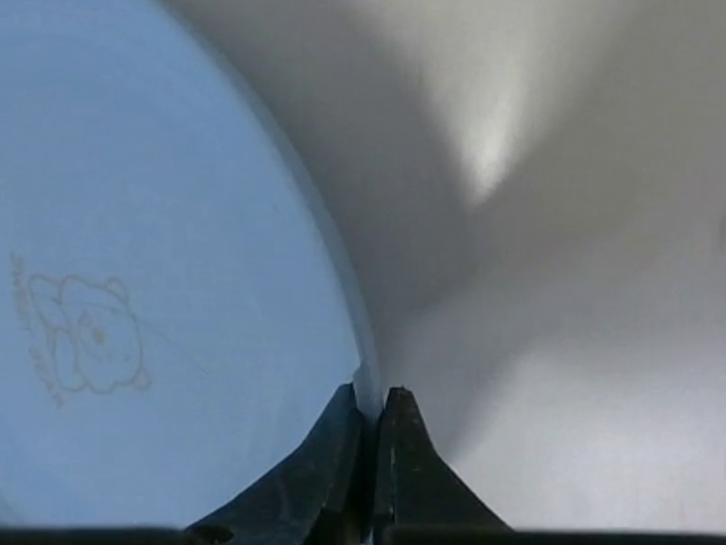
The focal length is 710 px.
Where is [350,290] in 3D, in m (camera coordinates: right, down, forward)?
(-0.003, 0.004, 0.155)

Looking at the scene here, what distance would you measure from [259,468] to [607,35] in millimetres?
126

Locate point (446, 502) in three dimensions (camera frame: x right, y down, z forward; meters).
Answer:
(0.010, 0.028, 0.084)

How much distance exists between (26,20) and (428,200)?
98 millimetres

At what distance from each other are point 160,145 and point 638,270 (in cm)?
10.5

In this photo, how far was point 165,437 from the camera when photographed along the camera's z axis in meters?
0.191

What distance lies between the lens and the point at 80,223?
0.179 metres

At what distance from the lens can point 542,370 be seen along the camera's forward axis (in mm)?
155

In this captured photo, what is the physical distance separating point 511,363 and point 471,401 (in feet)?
0.050

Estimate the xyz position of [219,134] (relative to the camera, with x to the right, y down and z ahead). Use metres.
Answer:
(-0.030, -0.029, 0.153)

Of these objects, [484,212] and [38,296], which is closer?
[484,212]

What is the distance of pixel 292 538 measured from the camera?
0.072 m

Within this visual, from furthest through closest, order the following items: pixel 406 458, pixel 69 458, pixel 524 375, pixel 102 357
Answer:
pixel 69 458 > pixel 102 357 > pixel 524 375 > pixel 406 458

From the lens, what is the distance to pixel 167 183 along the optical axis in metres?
0.164

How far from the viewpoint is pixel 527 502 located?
0.172 m

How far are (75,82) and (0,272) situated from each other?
0.063m

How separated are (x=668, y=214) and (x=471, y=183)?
3.8cm

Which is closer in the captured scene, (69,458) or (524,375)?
(524,375)

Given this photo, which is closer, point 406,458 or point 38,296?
point 406,458

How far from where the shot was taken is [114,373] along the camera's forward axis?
191 mm

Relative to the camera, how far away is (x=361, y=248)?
16.0 centimetres

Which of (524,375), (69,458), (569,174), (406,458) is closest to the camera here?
(406,458)

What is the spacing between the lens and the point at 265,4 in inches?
5.74
